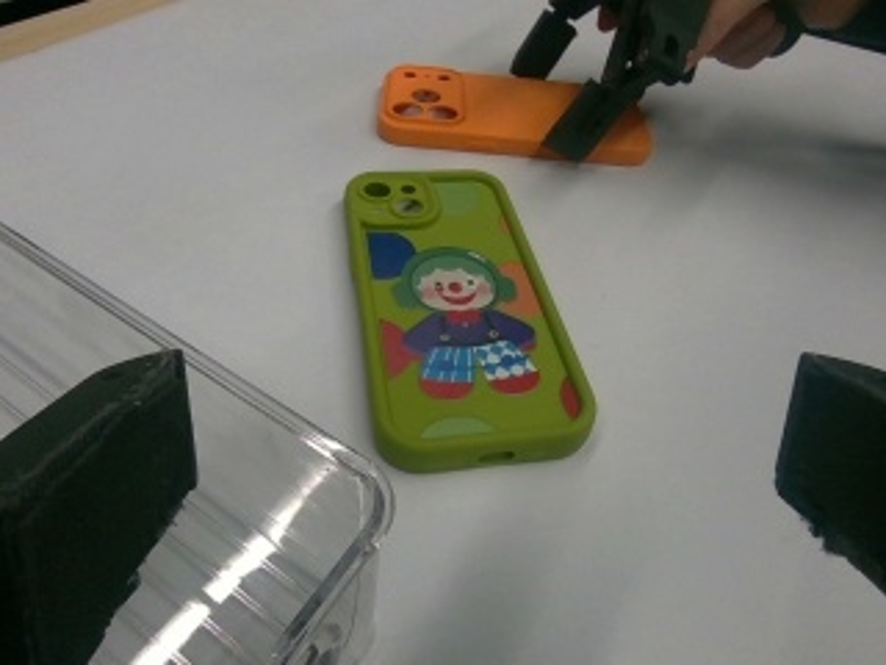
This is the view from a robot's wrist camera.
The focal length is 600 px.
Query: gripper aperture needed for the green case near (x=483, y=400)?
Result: 0.075 m.
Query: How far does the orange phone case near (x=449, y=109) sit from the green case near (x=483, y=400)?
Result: 0.196 m.
